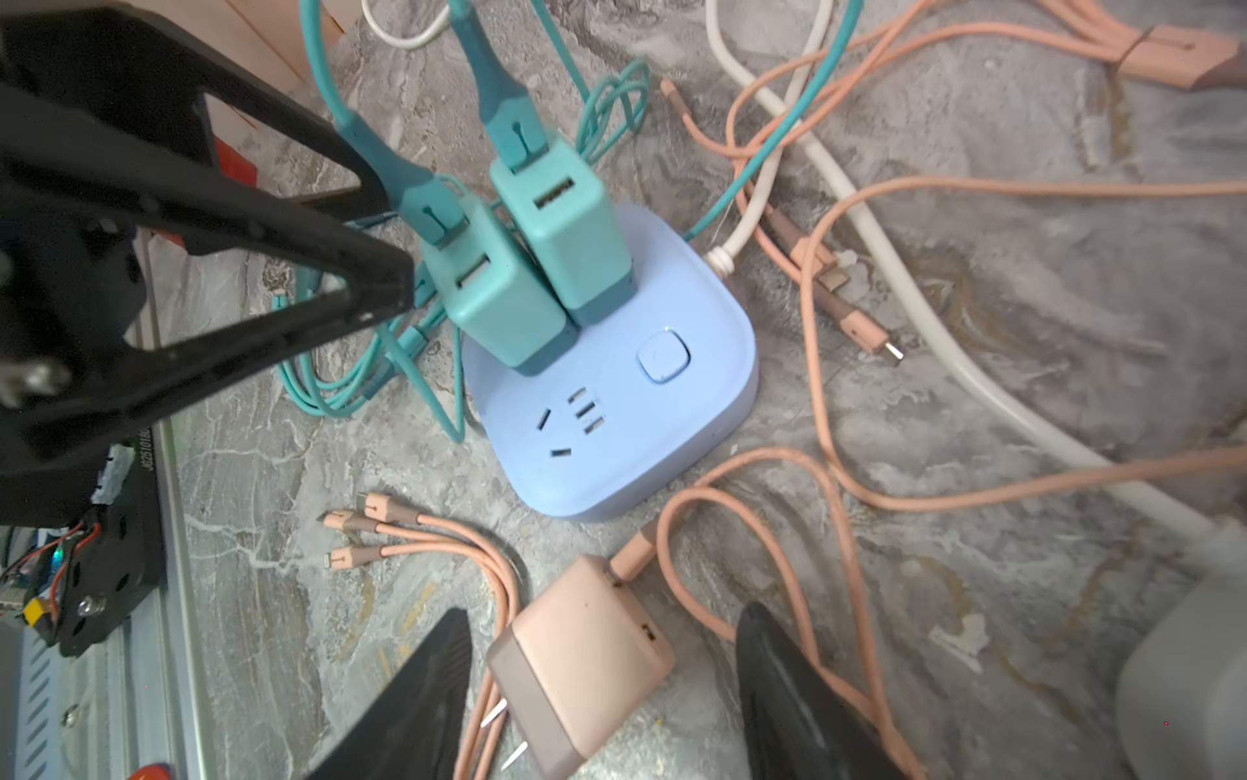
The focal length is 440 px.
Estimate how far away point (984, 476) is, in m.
0.13
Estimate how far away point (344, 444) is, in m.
0.23
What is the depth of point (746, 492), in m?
0.15
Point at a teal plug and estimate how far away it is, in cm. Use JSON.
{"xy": [508, 112], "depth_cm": 11.6}
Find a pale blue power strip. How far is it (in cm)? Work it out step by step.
Pixel: (595, 429)
Endpoints: (503, 468), (718, 280)
Size in the image = √((718 - 503)² + (468 - 280)²) = 286 px
Physical size ≈ 9.5 cm
Distance = focal length · physical size / size in the image = 440 · 9.5 / 286 = 14.6 cm
